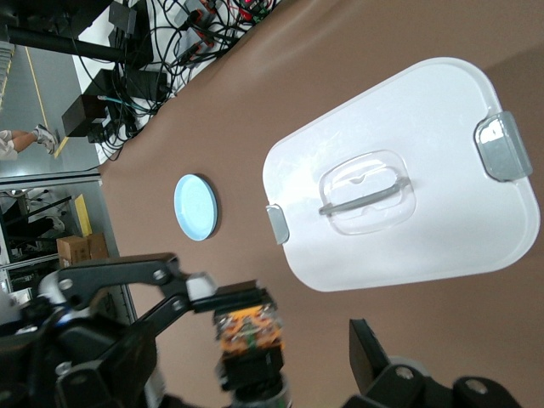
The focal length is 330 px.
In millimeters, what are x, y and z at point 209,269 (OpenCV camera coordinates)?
(-182, 182, 927)

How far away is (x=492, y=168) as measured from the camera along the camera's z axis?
12.58 inches

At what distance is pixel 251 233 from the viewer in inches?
31.15

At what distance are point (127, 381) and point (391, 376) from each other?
93 mm

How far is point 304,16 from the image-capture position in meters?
0.608

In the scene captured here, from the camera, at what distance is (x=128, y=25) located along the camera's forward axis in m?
0.943

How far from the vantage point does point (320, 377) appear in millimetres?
718

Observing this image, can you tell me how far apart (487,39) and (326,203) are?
0.306 m

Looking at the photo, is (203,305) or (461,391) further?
(203,305)

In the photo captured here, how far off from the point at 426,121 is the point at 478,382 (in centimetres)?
31.5

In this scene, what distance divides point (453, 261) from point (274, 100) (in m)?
0.472

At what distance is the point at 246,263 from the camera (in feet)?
2.689

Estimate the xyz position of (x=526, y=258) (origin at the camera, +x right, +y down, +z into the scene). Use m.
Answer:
(0.343, 0.073, 0.443)

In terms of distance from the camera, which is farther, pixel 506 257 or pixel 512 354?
pixel 512 354

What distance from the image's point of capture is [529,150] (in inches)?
16.68

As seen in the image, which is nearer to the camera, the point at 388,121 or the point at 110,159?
the point at 388,121

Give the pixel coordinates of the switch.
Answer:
(249,331)

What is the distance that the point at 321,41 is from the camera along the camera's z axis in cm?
59.3
